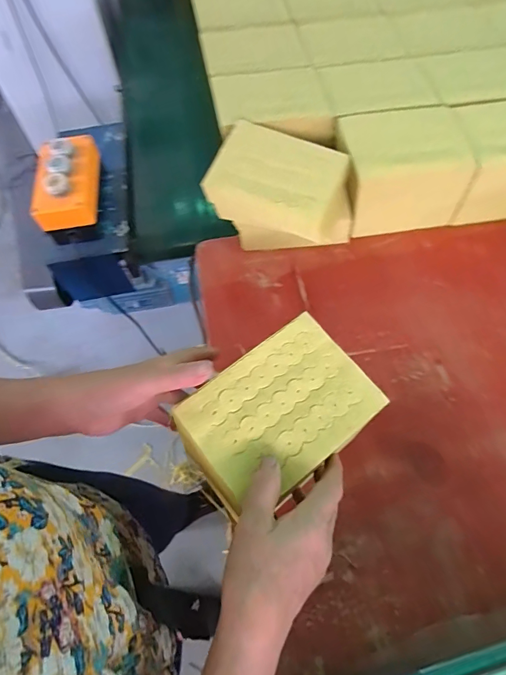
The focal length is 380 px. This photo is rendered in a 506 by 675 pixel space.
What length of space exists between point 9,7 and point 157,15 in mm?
401

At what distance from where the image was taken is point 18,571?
190 mm

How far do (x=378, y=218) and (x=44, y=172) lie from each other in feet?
1.554

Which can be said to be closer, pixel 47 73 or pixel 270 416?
pixel 270 416

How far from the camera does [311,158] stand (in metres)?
0.504

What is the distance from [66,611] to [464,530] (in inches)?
14.94

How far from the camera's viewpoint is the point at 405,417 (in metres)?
0.454

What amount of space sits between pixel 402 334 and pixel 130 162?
507 millimetres

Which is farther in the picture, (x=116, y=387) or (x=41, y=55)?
(x=41, y=55)

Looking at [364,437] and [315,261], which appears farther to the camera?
[315,261]

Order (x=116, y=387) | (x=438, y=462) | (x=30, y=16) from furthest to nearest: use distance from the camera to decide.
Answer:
(x=30, y=16) > (x=438, y=462) > (x=116, y=387)

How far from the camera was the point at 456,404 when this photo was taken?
18.29 inches

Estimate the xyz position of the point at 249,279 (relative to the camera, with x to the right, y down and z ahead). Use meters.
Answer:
(-0.006, -0.084, 0.555)

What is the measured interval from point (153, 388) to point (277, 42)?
63.8cm

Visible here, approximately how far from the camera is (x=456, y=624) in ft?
1.124

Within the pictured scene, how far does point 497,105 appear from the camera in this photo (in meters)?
0.554

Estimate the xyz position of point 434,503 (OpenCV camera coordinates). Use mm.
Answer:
(196, 179, 412)

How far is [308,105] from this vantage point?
1.808 ft

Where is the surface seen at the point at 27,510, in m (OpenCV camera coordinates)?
(-0.128, 0.098, 0.216)

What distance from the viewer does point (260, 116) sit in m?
0.553

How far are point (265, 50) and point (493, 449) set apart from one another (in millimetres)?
697

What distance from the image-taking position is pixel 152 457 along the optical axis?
1293 mm

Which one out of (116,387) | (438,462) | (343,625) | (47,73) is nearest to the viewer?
(116,387)
